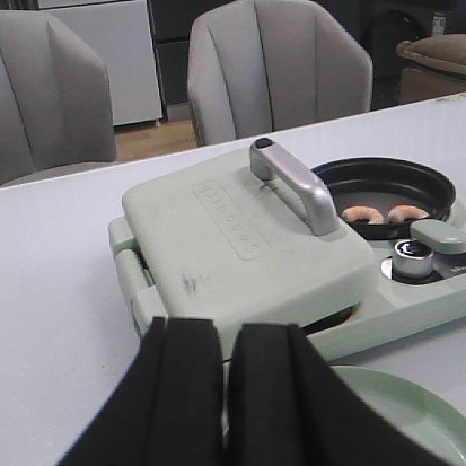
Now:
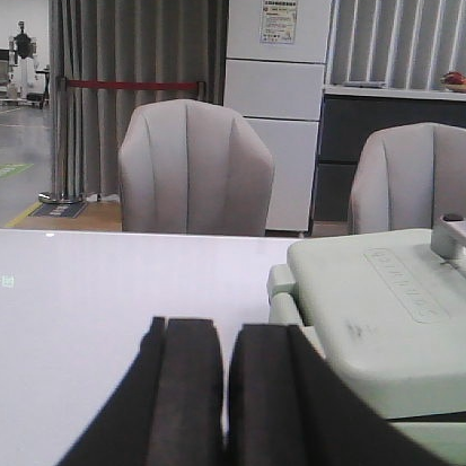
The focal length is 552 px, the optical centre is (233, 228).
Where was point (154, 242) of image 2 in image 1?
out of view
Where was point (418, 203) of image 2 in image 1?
[253, 84]
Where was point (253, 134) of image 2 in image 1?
[74, 38]
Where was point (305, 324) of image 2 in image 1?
[149, 284]
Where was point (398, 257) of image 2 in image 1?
[224, 188]
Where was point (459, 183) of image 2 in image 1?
[287, 56]
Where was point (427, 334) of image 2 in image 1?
[251, 271]
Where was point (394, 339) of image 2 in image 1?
[224, 283]
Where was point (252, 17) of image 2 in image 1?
out of view
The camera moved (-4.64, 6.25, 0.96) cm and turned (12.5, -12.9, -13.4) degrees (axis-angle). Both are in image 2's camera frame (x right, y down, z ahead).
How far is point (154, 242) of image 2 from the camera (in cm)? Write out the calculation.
Same point in image 1: out of view, so can't triangulate
Estimated depth ≈ 87.3 cm
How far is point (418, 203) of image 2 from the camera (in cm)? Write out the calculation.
Same point in image 1: (253, 84)
Lens distortion: small
Without the rotation = (253, 84) rotated by (-12.5, 12.9, 13.4) degrees = (397, 227)
Parallax in y = 227 − 203 = 24 px
Pixels from centre = 227 − 228 = -1 px
Depth = (focal length × move down − pixels from centre × move ahead) ÷ parallax = (552 × 6.25 − (-1) × 0.96) ÷ 24 = (3450 − (-0.96)) ÷ 24 = 3450.96 ÷ 24 = 143.8 cm
